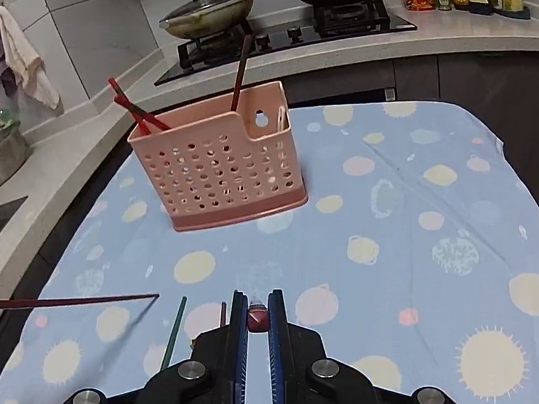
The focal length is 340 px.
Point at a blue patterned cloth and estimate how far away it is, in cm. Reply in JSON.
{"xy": [426, 265], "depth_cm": 30.6}
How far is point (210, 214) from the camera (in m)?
0.435
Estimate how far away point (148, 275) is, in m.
0.406
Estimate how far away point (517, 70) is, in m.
0.652
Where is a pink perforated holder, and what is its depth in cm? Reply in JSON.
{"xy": [222, 169], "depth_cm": 38.9}
